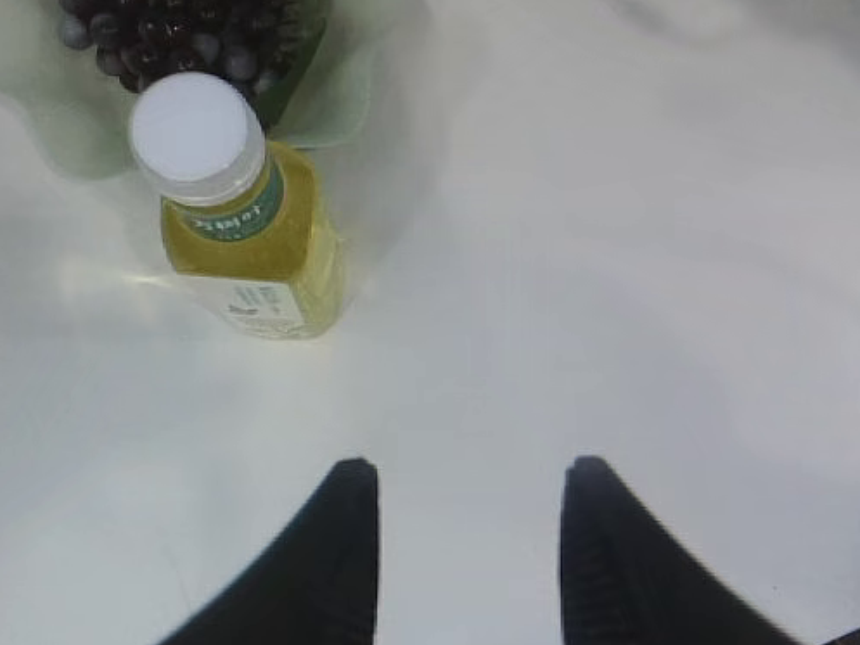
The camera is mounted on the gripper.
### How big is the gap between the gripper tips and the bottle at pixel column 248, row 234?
Measured from the fingertips, the bottle at pixel column 248, row 234 is 22.2 cm away.

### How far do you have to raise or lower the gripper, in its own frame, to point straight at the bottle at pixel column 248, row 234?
The up/down offset of the bottle at pixel column 248, row 234 from the tool axis, in gripper coordinates, is 2.2 cm down.

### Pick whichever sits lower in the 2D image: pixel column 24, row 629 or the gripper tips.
In the 2D image, pixel column 24, row 629 appears lower than the gripper tips.

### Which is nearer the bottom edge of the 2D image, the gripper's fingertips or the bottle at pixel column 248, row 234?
The gripper's fingertips are nearer the bottom of the 2D image than the bottle at pixel column 248, row 234.

